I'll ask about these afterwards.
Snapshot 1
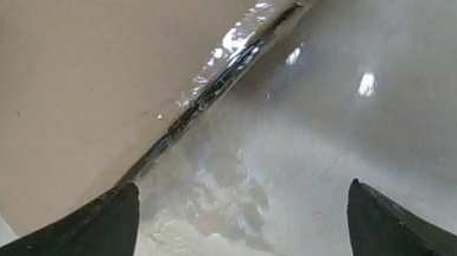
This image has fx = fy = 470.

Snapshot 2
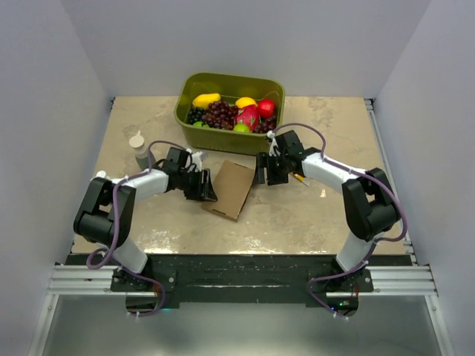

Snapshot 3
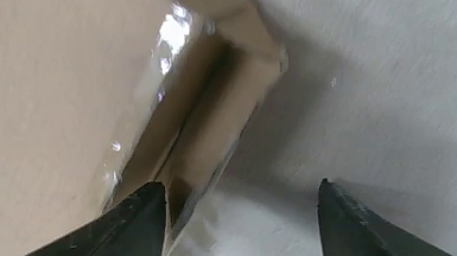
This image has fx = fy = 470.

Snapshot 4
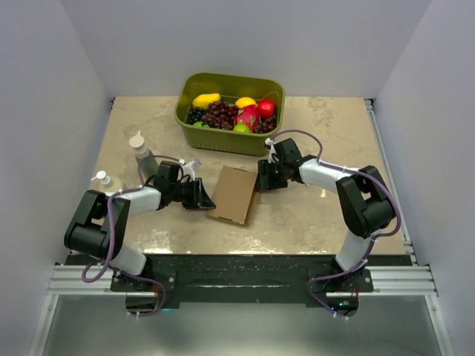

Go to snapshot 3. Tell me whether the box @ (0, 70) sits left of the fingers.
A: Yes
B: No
A: Yes
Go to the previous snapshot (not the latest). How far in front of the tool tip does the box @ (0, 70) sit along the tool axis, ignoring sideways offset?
22 mm
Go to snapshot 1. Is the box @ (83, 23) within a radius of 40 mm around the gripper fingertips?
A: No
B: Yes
A: No
